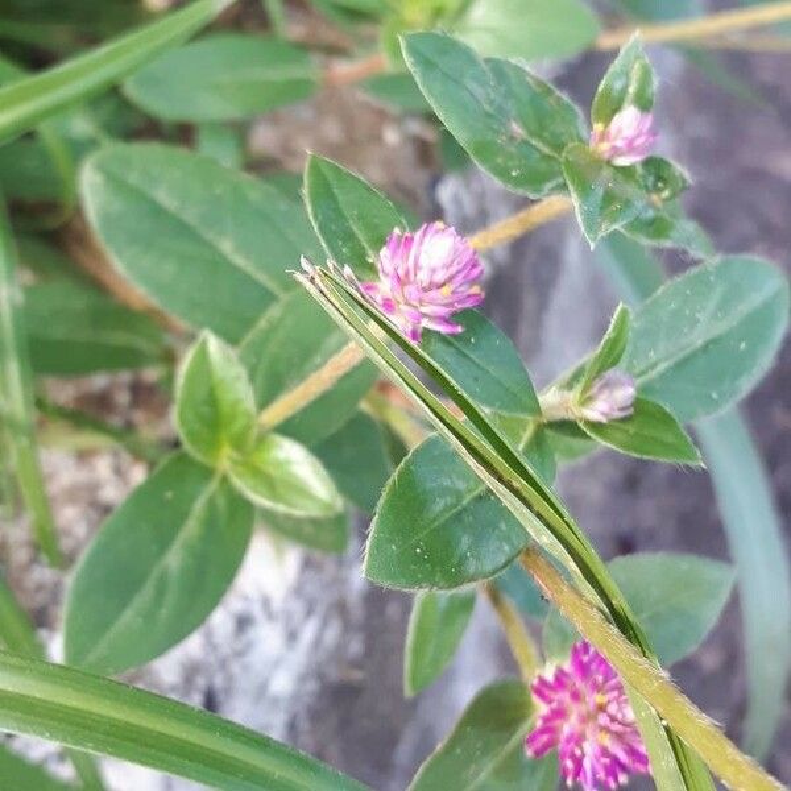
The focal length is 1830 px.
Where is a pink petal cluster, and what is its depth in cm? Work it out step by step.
Location: (426, 280)
Endpoints: (385, 314), (469, 244)
Apparent size = √((469 − 385)² + (314 − 244)²) = 109 px
Real size ≈ 1.4 cm
Depth = focal length × real size ÷ apparent size = 1830 × 1.4 ÷ 109 = 23.5 cm
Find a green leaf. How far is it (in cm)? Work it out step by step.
Location: (510, 495)
Endpoints: (324, 269), (708, 787)
Apparent size = √((708 − 324)² + (787 − 269)²) = 645 px
Real size ≈ 7.7 cm
Depth = focal length × real size ÷ apparent size = 1830 × 7.7 ÷ 645 = 21.8 cm
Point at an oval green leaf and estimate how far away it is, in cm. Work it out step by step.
Location: (195, 234)
Endpoints: (85, 170), (293, 286)
Apparent size = √((293 − 85)² + (286 − 170)²) = 238 px
Real size ≈ 4.2 cm
Depth = focal length × real size ÷ apparent size = 1830 × 4.2 ÷ 238 = 32.3 cm
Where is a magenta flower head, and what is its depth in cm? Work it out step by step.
Location: (587, 723)
Endpoints: (571, 649), (612, 787)
Apparent size = √((612 − 571)² + (787 − 649)²) = 144 px
Real size ≈ 1.9 cm
Depth = focal length × real size ÷ apparent size = 1830 × 1.9 ÷ 144 = 24.1 cm
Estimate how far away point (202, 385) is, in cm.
28.8
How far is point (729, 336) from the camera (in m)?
0.271
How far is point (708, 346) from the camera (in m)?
0.270
